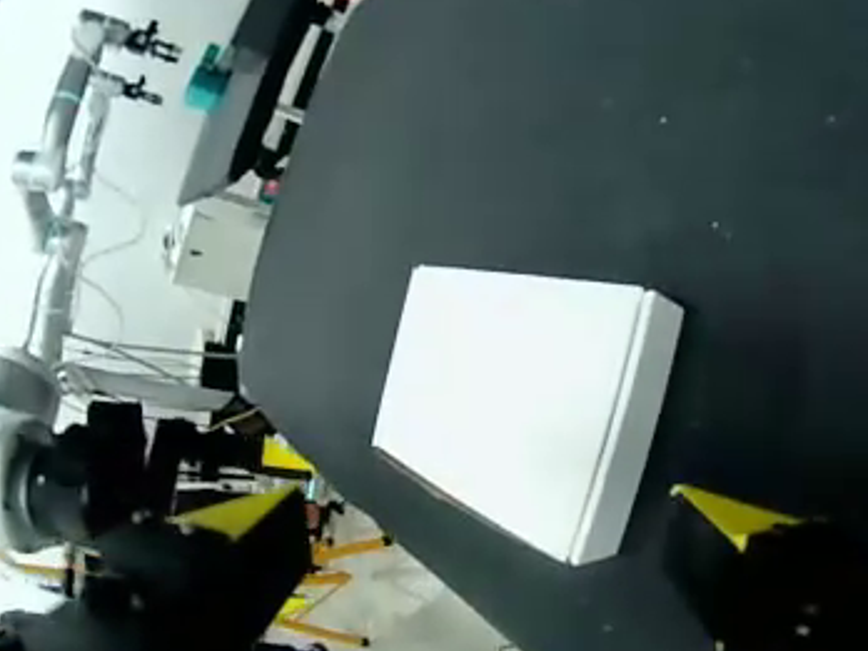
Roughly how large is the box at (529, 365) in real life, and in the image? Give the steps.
True span ≈ 14.8 cm
Opposite edges: (489, 521), (552, 277)
Span in pixels = √((552 − 489)² + (521 − 277)²) = 252 px
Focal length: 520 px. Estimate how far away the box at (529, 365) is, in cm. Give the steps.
Depth = focal length × true span / span in pixels = 520 × 14.8 / 252 = 30.5 cm
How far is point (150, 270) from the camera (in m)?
2.784
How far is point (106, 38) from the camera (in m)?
1.062
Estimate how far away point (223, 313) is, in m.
3.112
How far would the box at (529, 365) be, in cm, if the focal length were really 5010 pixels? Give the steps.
Depth = focal length × true span / span in pixels = 5010 × 14.8 / 252 = 294.2 cm
